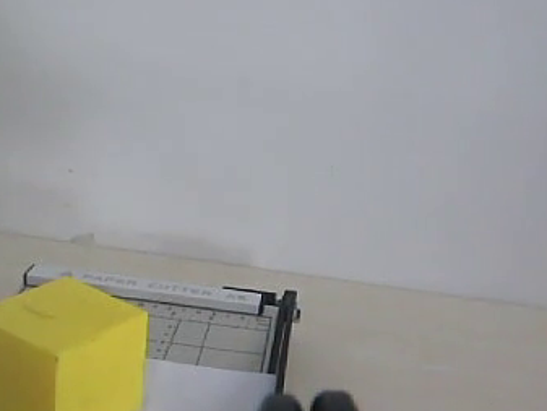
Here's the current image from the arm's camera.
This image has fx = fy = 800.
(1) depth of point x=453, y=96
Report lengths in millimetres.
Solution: About 638 millimetres.
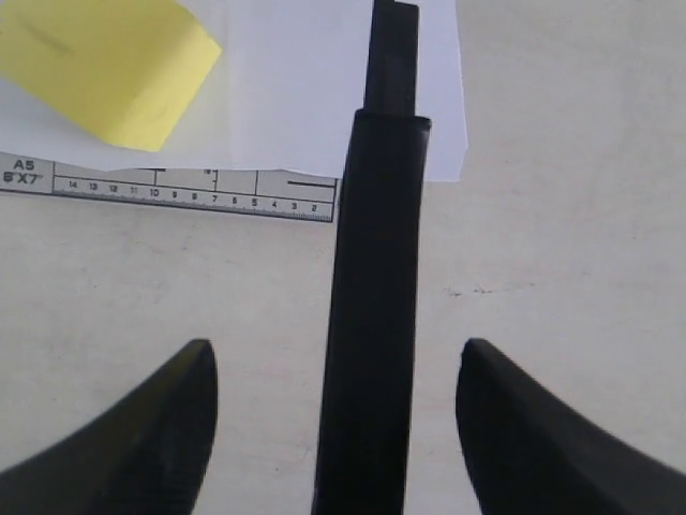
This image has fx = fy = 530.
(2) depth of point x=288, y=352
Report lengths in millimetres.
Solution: About 313 millimetres.
